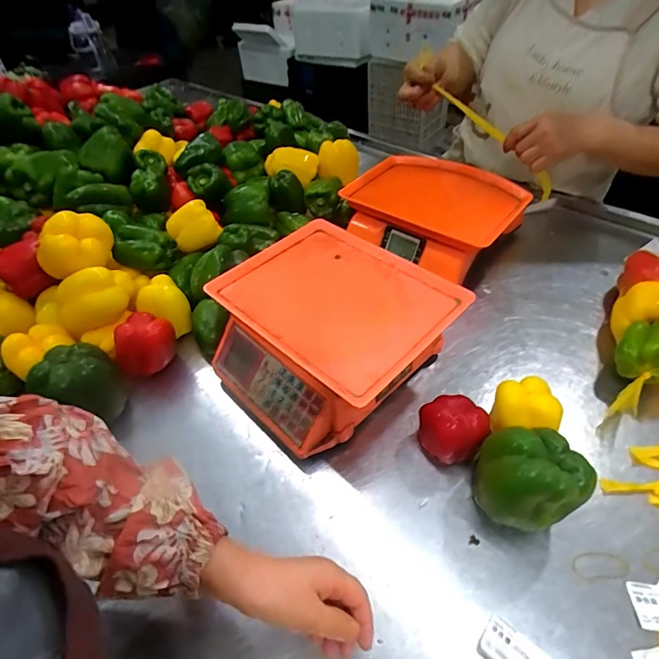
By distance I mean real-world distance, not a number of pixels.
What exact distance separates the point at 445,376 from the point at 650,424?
0.868ft

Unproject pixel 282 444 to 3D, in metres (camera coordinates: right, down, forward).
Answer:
(-0.060, 0.148, 0.530)

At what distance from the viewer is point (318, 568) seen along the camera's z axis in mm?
348

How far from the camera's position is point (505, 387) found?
1.599ft

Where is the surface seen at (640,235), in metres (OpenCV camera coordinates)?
(0.586, -0.177, 0.779)

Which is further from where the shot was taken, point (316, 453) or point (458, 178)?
point (458, 178)

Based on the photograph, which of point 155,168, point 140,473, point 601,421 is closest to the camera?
point 140,473

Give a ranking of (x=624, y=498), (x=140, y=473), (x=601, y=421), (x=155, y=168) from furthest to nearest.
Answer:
(x=155, y=168), (x=601, y=421), (x=624, y=498), (x=140, y=473)

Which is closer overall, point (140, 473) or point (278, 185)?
point (140, 473)

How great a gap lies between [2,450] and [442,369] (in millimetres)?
516

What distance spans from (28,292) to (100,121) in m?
0.464

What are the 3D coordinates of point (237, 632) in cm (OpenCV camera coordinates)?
(-9.3, 30.4, 41.4)

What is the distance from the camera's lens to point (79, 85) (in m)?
1.224

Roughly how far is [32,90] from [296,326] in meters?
1.060

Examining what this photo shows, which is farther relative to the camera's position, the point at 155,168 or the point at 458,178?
the point at 155,168

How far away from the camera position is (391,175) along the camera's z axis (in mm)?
788

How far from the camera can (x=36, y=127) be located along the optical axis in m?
0.891

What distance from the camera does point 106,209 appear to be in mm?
748

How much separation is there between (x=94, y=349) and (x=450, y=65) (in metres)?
0.861

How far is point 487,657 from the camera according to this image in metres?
0.385

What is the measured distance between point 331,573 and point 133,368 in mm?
434

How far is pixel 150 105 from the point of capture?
1.016 m

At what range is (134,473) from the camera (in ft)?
1.163
